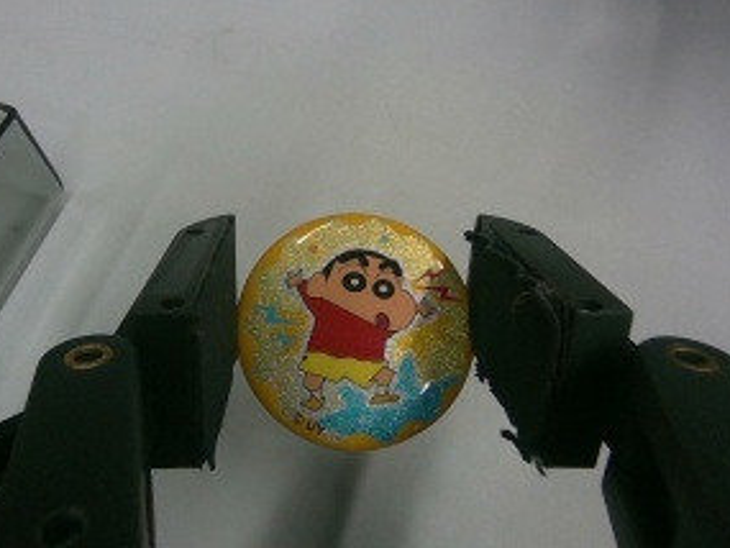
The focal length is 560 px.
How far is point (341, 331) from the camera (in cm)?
8.8
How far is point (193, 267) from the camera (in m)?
0.082
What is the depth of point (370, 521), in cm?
13.3
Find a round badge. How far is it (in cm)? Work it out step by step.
Location: (352, 308)
Edge pixels: (354, 213), (354, 449)
Size in the image = 449 - 213 = 236 px
True size ≈ 3.8 cm
Depth = focal length × true size / size in the image = 560 × 3.8 / 236 = 9.0 cm
